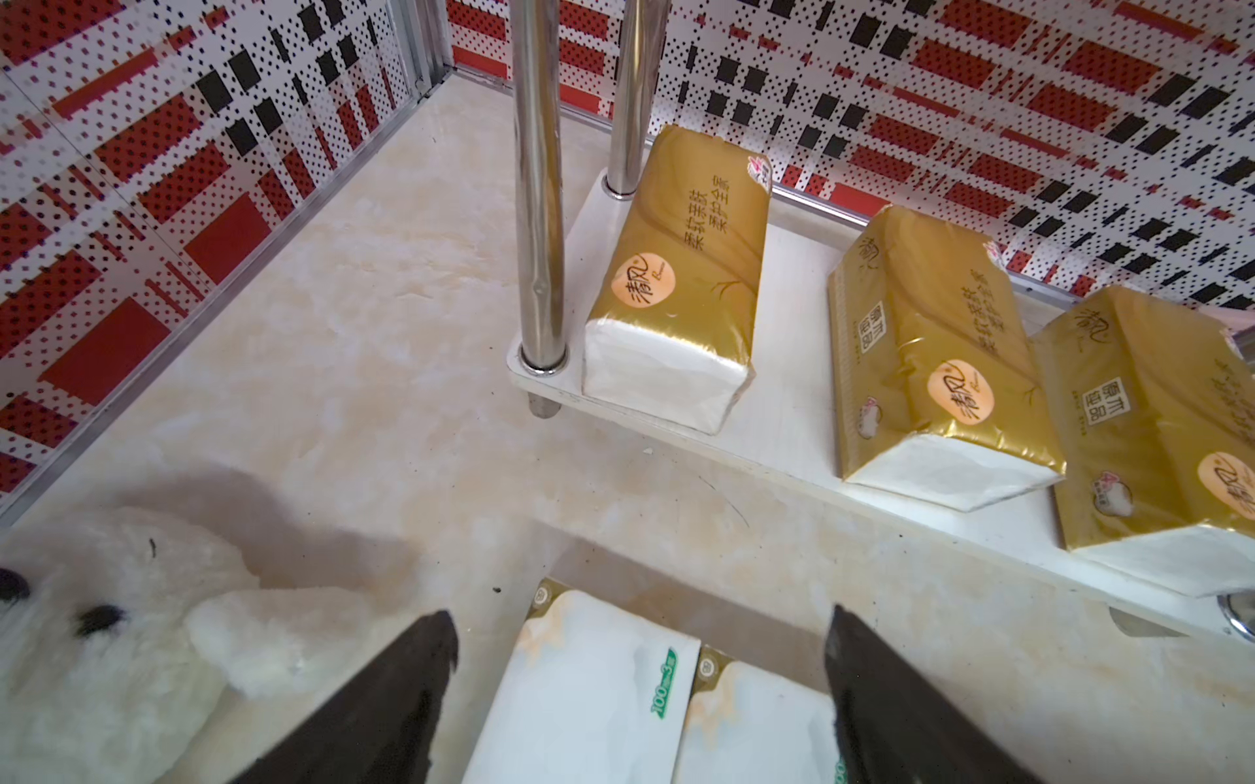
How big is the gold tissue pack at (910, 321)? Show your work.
Real span ≈ 17.8 cm
Edges: (879, 213), (965, 510)
Span in the image = √((965 - 879)² + (510 - 213)²) = 309 px
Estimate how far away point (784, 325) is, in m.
0.32
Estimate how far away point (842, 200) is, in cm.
54.1
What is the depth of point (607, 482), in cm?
31.0
